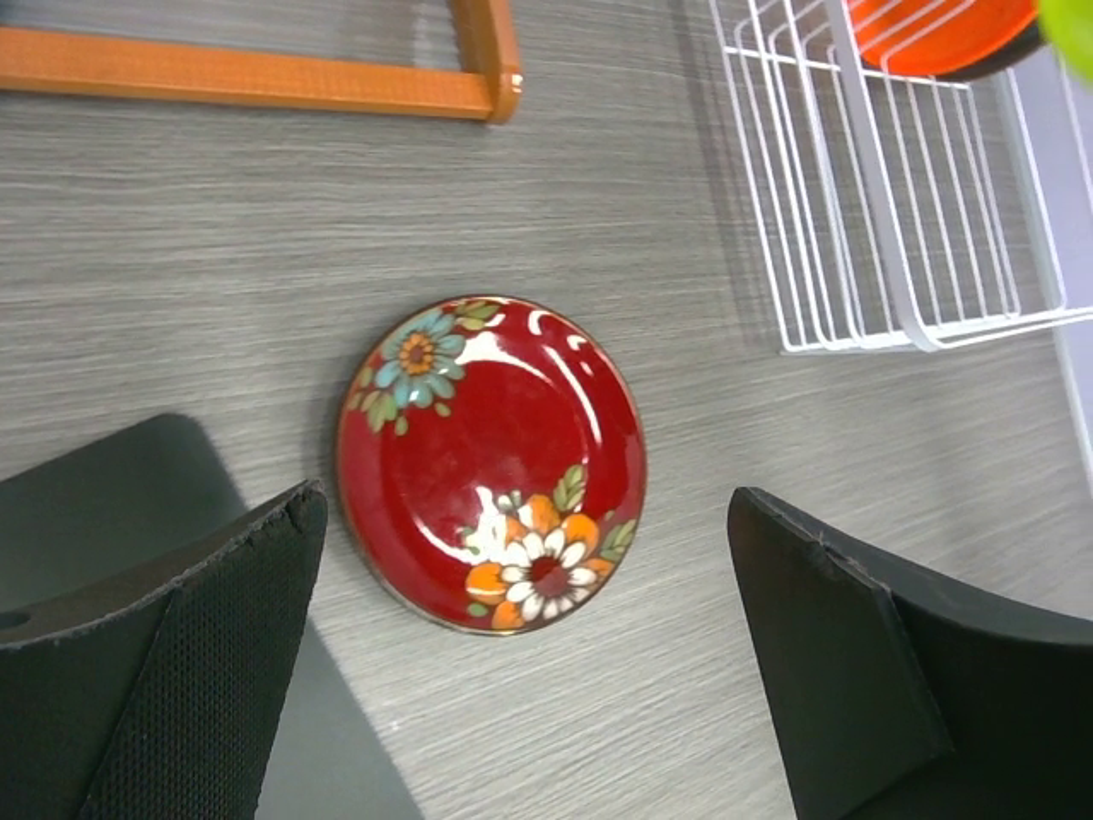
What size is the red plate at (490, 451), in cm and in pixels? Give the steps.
True size: about 15.6 cm
Edge pixels: (490, 298), (490, 632)
Size in pixels = 632 - 298 = 334 px
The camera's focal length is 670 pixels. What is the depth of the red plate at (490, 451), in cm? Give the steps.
Depth = focal length * true size / size in pixels = 670 * 15.6 / 334 = 31.3 cm
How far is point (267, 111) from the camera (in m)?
0.304
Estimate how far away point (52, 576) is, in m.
0.243
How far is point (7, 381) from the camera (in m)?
0.247
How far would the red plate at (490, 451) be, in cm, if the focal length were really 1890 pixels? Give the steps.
Depth = focal length * true size / size in pixels = 1890 * 15.6 / 334 = 88.3 cm
